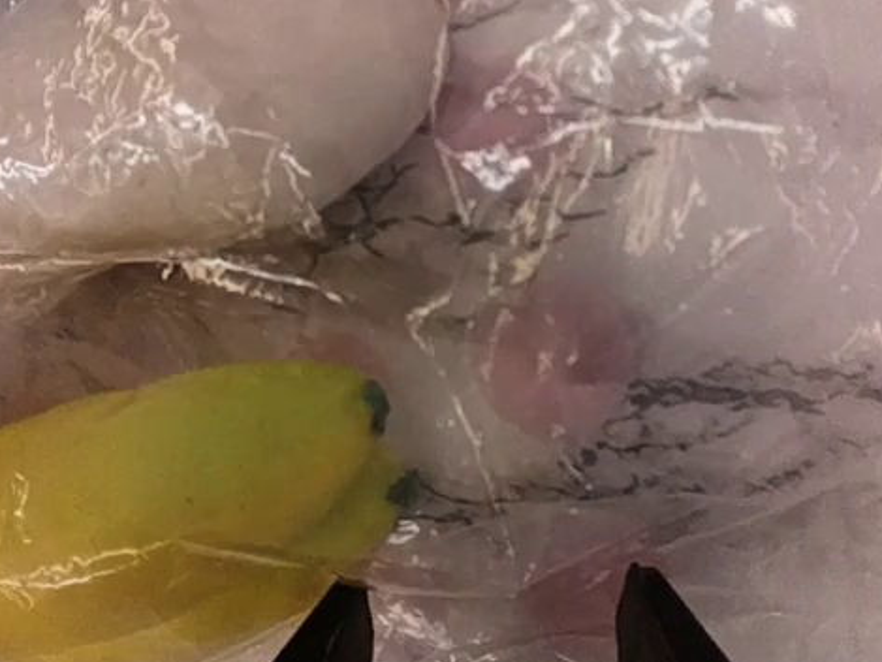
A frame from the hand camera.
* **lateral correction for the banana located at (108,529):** left
